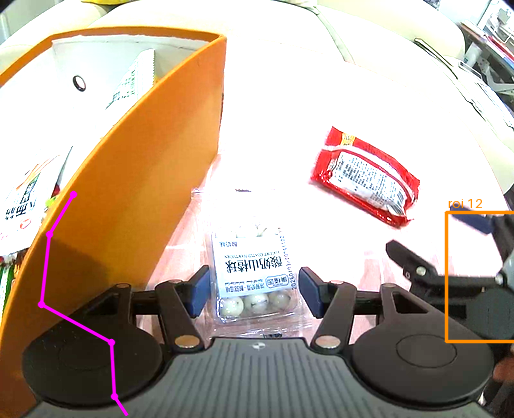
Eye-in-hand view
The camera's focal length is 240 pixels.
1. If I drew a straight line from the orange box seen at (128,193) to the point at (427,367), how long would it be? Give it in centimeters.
around 12.1 cm
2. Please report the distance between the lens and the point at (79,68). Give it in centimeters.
around 15.5 cm
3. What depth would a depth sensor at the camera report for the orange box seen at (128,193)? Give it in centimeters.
around 9.1 cm
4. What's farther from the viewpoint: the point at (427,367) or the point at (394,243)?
the point at (394,243)
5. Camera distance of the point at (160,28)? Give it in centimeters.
around 11.5 cm
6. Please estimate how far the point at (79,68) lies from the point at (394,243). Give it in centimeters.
around 32.4 cm
